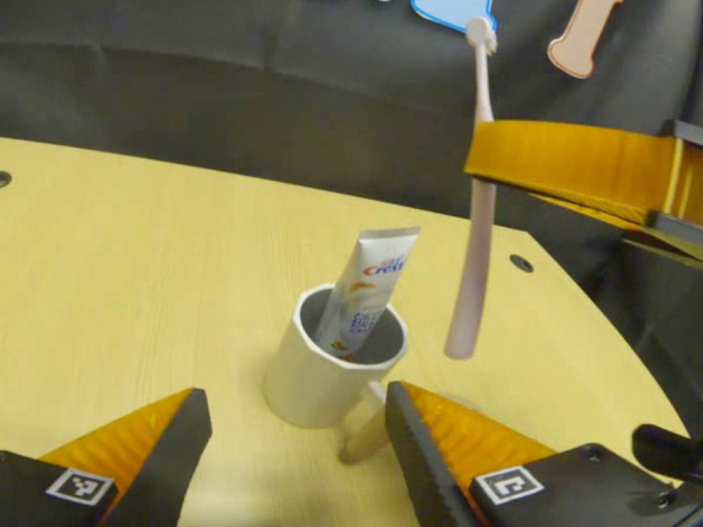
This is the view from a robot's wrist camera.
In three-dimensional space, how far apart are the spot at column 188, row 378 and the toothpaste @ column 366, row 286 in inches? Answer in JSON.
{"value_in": 7.6}
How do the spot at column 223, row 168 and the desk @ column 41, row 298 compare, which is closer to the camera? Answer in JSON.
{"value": "desk @ column 41, row 298"}
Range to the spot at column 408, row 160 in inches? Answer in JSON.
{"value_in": 26.6}
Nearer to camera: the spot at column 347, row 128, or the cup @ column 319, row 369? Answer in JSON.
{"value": "cup @ column 319, row 369"}
